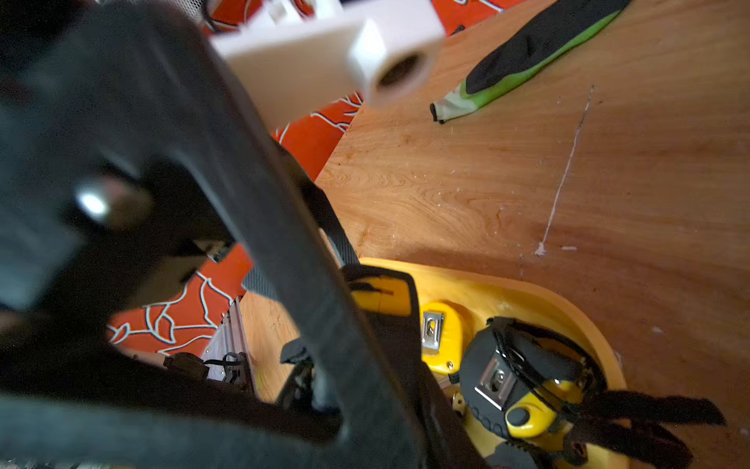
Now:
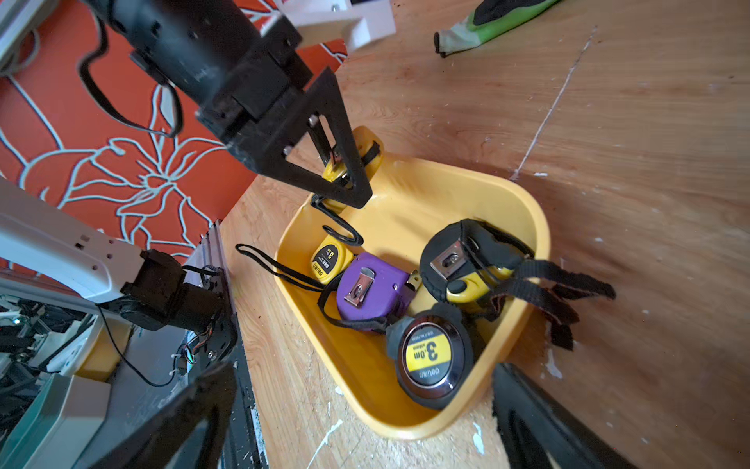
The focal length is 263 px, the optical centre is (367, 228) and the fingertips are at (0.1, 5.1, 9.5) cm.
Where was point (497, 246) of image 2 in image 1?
[543, 354]
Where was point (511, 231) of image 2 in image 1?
[547, 326]
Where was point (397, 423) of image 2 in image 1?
out of view
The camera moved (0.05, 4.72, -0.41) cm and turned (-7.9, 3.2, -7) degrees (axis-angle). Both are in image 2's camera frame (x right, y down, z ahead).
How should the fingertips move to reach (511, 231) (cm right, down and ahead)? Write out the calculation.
In image 1: (547, 326)
Lens distortion: small, but non-square pixels can throw off triangulation
Estimated depth ≈ 18.9 cm
Right of the camera = (x − centre x) × depth ÷ focal length = (511 − 367) × 18.9 ÷ 263 = 10.3 cm
Down from the camera = (y − centre y) × depth ÷ focal length = (231 − 228) × 18.9 ÷ 263 = 0.2 cm
From the fingertips = (right, down, depth) − fingertips = (10.3, 0.2, 18.9) − (0.1, 5.1, 9.5) = (10.2, -4.9, 9.4) cm
Between the fingers? no
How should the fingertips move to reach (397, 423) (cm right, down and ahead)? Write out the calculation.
In image 1: out of view, so can't triangulate
Estimated depth ≈ 14.2 cm
Right of the camera ≈ 1.6 cm
Down from the camera ≈ 9.8 cm
From the fingertips = (right, down, depth) − fingertips = (1.6, 9.8, 14.2) − (0.1, 5.1, 9.5) = (1.5, 4.7, 4.7) cm
Between the fingers? no
